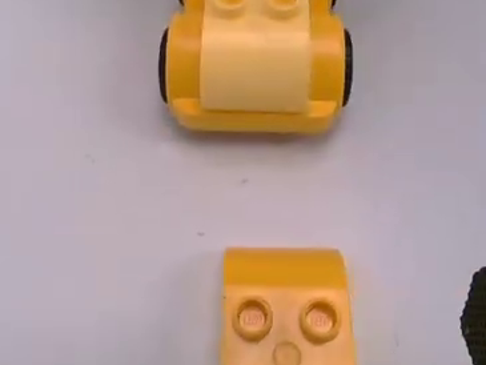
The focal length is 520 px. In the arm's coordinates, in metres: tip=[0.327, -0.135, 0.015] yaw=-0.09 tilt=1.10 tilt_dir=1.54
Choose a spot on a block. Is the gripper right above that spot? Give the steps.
Block: at (289, 339)
Spot straight below the gripper: (234, 342)
Gap right in the picture ~ 0.013 m
Gap up in the picture ~ 0.001 m
Picture right, in the arm's axes = (cos(yaw), sin(yaw)) = (cos(-0.09), sin(-0.09)) = (0.996, -0.090)
Picture up, in the arm's axes = (-sin(yaw), cos(yaw)) = (0.090, 0.996)
Move = gap right * picture right + gap up * picture up = 0.013 * (0.996, -0.090) + 0.001 * (0.090, 0.996) = (0.013, 0.000) m
New position = tip + move = (0.327, -0.135) + (0.013, 0.000) = (0.340, -0.135) m
Distance to move = sqrt(0.013**2 + 0.000**2) = 0.013 m
Lined up (within 0.02 m)? 0.013 < 0.02, so yes
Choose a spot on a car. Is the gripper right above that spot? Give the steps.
Car: at (256, 41)
Spot straight below the gripper: (234, 342)
Gap right in the picture ~ 0.010 m
Gap up in the picture ~ 0.077 m
Picture right, in the arm's axes = (cos(yaw), sin(yaw)) = (cos(-0.09), sin(-0.09)) = (0.996, -0.090)
Picture up, in the arm's axes = (-sin(yaw), cos(yaw)) = (0.090, 0.996)
Move = gap right * picture right + gap up * picture up = 0.010 * (0.996, -0.090) + 0.077 * (0.090, 0.996) = (0.017, 0.076) m
New position = tip + move = (0.327, -0.135) + (0.017, 0.076) = (0.344, -0.059) m
Distance to move = sqrt(0.017**2 + 0.076**2) = 0.078 m
Lined up (within 0.02 m)? 0.078 >= 0.02, so no
